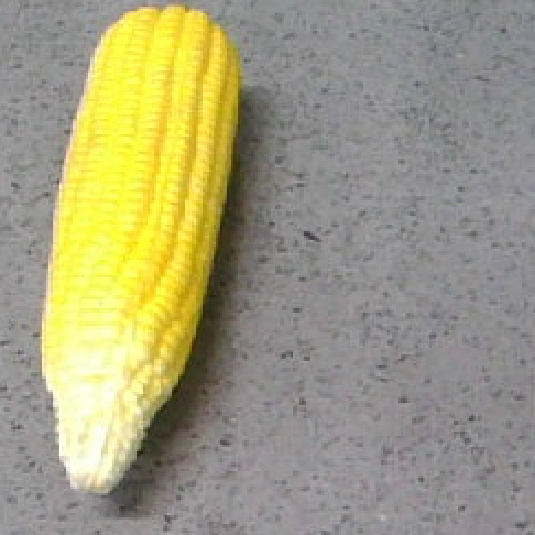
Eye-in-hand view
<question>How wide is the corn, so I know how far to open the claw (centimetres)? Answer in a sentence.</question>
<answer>I'd put it at 5 cm.</answer>
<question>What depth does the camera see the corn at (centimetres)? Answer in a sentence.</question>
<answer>That's 33 cm.</answer>
